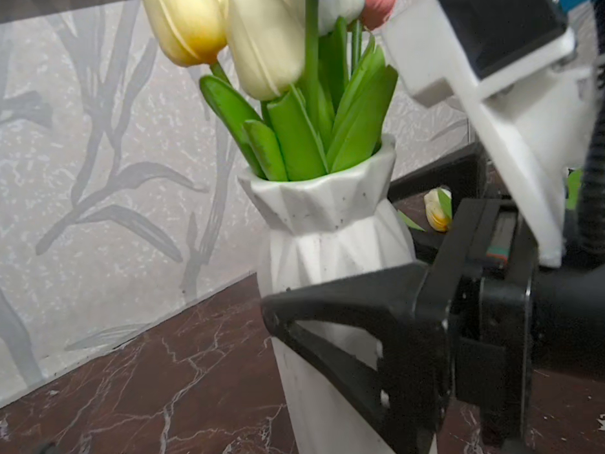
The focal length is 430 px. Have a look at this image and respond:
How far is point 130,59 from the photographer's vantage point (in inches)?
19.38

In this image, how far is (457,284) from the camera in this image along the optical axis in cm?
13.7

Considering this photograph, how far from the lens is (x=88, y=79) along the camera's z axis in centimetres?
47.2

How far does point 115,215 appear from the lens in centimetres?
52.4

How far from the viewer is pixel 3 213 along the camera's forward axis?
1.495 feet

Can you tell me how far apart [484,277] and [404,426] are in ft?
0.18

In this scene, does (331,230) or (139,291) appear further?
(139,291)

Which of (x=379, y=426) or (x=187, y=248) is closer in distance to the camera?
(x=379, y=426)

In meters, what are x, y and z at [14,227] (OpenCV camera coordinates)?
(-0.320, 0.001, 0.465)

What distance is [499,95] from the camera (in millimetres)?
135

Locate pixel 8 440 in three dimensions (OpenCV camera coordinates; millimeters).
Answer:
(-290, 196, 417)

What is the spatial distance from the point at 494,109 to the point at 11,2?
0.48 meters

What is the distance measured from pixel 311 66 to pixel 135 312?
486 mm

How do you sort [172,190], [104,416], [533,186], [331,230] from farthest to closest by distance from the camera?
[172,190], [104,416], [331,230], [533,186]

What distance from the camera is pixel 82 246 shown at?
510 mm

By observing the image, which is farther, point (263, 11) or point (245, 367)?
point (245, 367)

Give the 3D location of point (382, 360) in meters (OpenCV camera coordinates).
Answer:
(0.026, 0.041, 0.145)

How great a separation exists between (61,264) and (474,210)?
1.599 ft

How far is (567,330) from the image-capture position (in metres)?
0.15

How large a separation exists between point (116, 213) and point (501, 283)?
19.22 inches

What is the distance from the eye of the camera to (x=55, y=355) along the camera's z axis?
0.52m

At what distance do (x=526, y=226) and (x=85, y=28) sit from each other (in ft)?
1.58

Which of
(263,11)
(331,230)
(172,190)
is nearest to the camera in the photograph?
(263,11)
